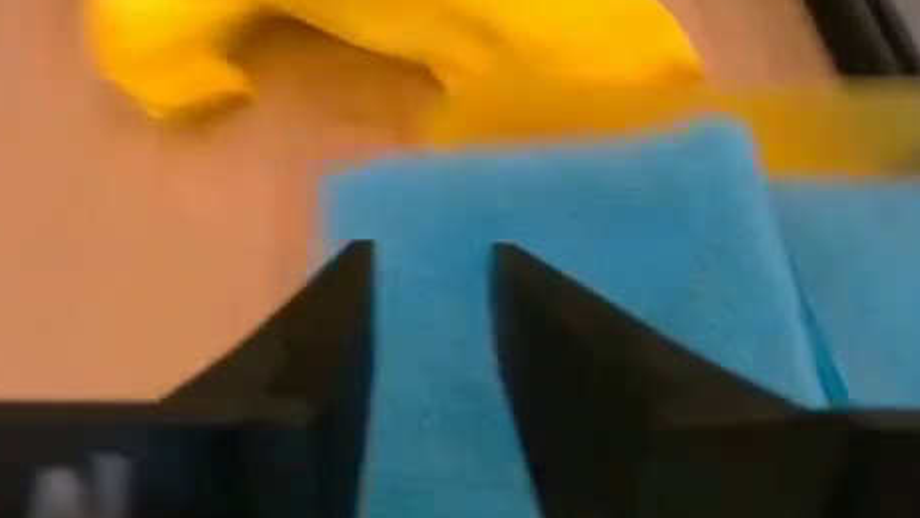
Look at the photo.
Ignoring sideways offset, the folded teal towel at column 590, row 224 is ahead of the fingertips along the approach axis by 1.6 in.
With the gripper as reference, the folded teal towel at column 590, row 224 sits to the right.
